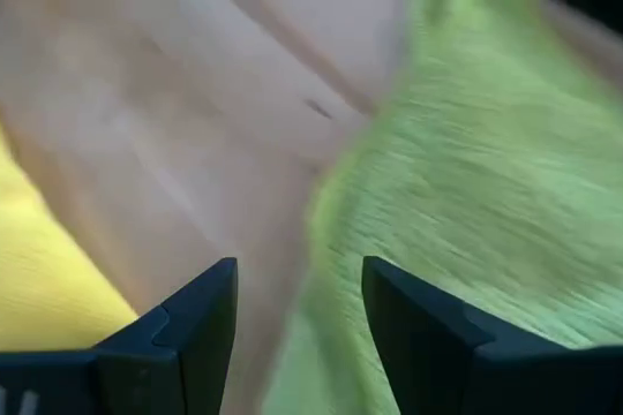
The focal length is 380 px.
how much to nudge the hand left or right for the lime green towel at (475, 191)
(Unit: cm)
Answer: 7.4 centimetres to the right
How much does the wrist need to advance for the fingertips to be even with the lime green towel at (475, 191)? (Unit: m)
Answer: Approx. 0.048 metres
